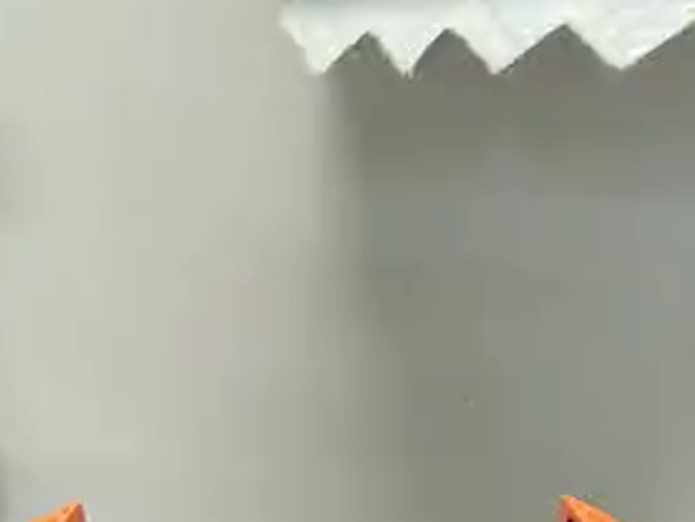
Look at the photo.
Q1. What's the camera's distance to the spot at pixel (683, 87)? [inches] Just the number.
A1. 11.8

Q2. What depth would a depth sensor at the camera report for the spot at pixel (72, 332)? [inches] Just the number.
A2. 16.8

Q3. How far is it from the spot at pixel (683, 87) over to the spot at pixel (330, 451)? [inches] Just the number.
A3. 10.7

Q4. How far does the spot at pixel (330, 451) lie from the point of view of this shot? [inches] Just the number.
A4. 14.8

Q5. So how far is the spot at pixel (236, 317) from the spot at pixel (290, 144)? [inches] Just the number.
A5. 4.4

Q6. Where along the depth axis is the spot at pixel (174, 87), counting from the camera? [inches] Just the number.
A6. 14.8

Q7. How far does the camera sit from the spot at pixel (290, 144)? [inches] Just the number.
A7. 14.1

